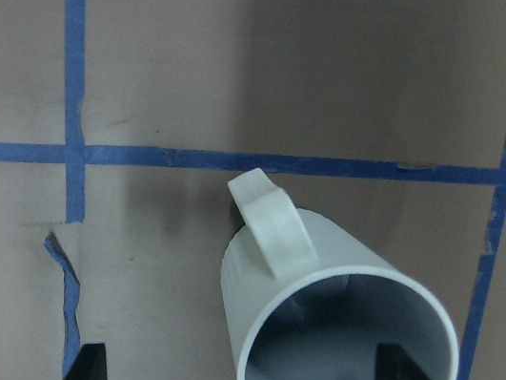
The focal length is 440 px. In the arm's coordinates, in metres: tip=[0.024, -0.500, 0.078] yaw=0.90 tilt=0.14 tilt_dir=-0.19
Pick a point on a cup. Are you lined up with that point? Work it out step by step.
Cup: pixel (312, 299)
Spot straight below the gripper: (237, 353)
Gap right in the image ~ 0.053 m
Gap up in the image ~ -0.020 m (as if seen from straight overhead; perspective puts the point's pixel above the landing spot)
Image right, in the arm's axes = (cos(yaw), sin(yaw)) = (cos(0.90), sin(0.90)) = (0.622, 0.783)
Image up, in the arm's axes = (-sin(yaw), cos(yaw)) = (-0.783, 0.622)
Move = gap right * image right + gap up * image up = 0.053 * (0.622, 0.783) + (-0.020) * (-0.783, 0.622) = (0.049, 0.029) m
Goal = tip + move = (0.024, -0.500) + (0.049, 0.029) = (0.073, -0.471) m
Distance to move = sqrt(0.049**2 + 0.029**2) = 0.057 m
Lined up (within 0.02 m)? 0.057 >= 0.02, so no
